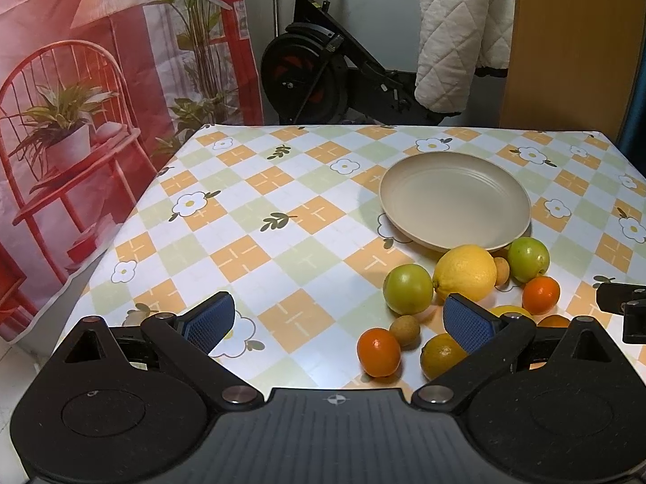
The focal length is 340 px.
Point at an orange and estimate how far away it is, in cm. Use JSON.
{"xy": [378, 349], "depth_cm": 25.3}
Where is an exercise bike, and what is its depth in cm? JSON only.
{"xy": [309, 81], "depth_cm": 133.7}
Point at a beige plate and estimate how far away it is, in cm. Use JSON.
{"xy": [448, 199], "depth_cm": 42.5}
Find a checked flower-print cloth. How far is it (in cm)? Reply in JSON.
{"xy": [272, 216], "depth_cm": 43.2}
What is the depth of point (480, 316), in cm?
10.6
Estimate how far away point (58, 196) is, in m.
0.670
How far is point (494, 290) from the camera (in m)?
0.320
